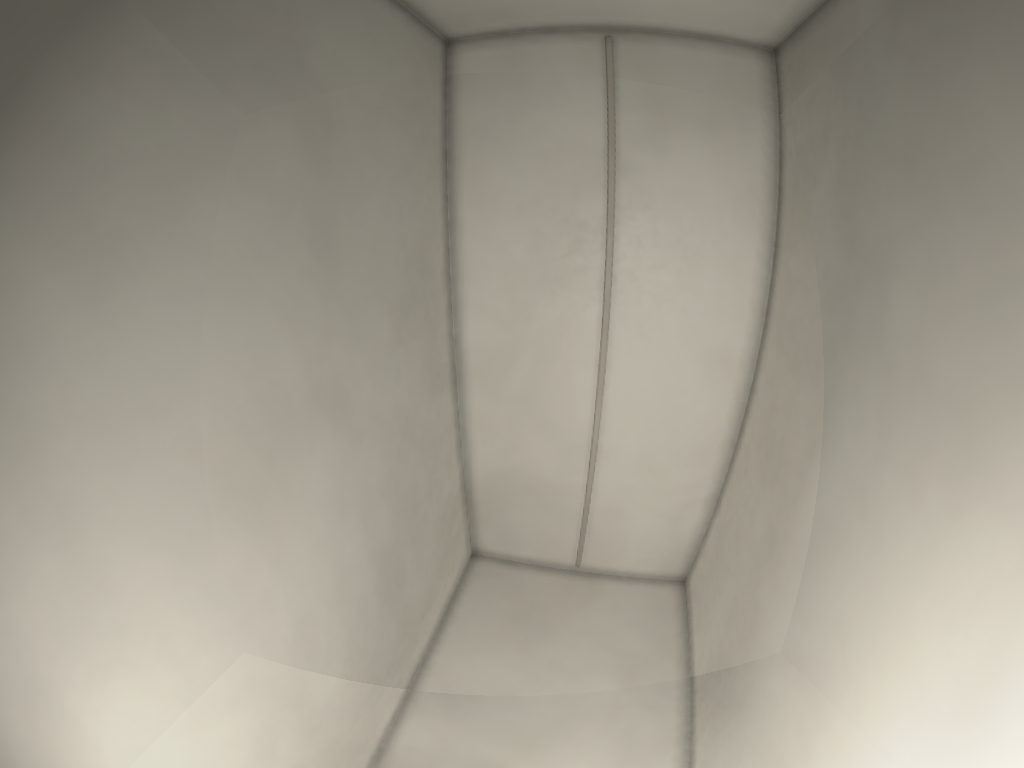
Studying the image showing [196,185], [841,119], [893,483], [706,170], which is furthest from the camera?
[706,170]

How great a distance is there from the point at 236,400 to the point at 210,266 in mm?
131

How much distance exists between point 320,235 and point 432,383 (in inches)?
16.42

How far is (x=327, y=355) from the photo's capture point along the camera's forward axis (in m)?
0.460

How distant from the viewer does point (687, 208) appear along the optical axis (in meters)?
0.643

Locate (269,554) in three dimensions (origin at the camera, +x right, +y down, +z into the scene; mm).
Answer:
(-276, 194, 364)

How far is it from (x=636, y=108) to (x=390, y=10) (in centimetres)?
46.5

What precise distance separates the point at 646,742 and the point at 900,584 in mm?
698

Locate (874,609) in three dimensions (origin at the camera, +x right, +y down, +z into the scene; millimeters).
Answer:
(372, 231, 237)

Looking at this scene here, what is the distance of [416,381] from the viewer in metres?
0.715

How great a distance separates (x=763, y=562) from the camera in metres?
0.543

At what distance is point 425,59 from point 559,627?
1.310 m

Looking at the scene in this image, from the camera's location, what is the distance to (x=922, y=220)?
21.5 centimetres

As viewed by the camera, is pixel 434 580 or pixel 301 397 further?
pixel 434 580

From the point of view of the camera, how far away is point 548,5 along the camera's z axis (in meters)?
0.456

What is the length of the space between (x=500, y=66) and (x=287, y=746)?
120.2 centimetres

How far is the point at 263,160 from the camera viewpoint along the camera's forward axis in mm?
301

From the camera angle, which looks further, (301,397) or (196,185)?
(301,397)

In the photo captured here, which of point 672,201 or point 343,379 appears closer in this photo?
point 343,379

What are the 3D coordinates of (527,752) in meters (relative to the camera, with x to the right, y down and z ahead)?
(0.033, 0.779, 0.583)

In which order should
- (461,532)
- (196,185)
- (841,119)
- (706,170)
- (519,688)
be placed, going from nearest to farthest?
(196,185)
(841,119)
(706,170)
(519,688)
(461,532)

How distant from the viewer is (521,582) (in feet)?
3.429

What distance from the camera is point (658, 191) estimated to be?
2.115 ft
